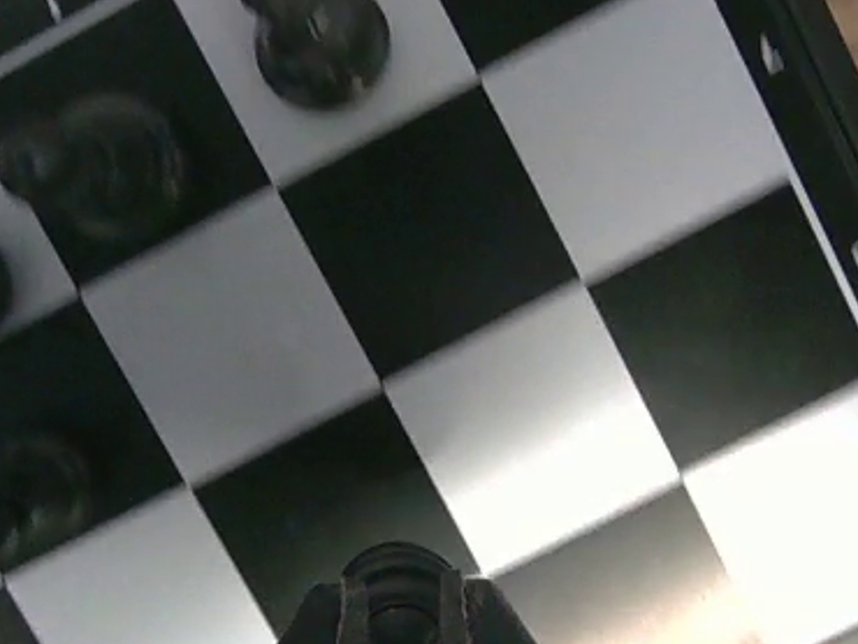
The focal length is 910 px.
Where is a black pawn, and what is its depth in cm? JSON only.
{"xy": [323, 42], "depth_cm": 9.4}
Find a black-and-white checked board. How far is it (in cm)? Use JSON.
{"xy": [522, 313], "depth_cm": 12.7}
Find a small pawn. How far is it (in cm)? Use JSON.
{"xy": [38, 487], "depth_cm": 12.3}
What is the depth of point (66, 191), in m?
0.097
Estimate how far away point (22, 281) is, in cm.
12.8
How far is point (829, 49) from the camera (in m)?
0.123
